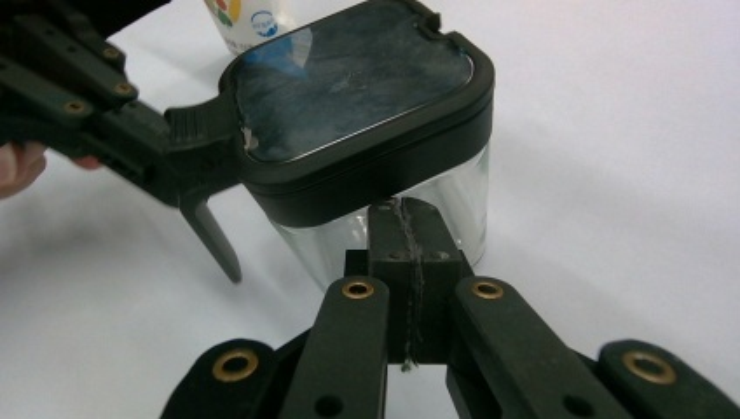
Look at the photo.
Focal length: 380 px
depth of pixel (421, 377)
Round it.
5 in.
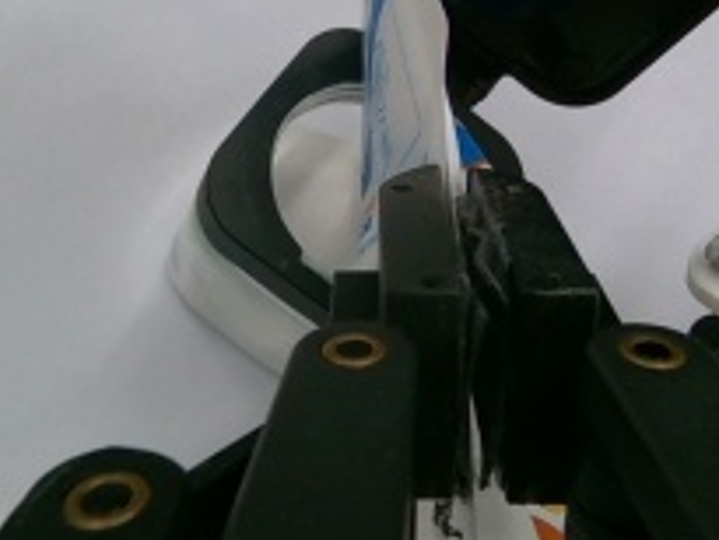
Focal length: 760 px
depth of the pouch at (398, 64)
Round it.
5 in.
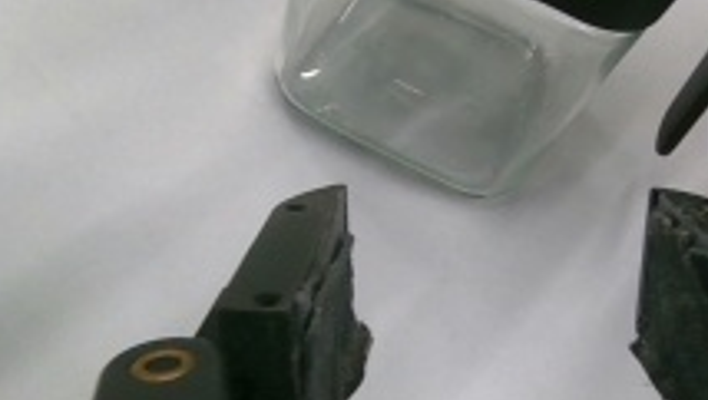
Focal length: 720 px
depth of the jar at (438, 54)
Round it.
8 in.
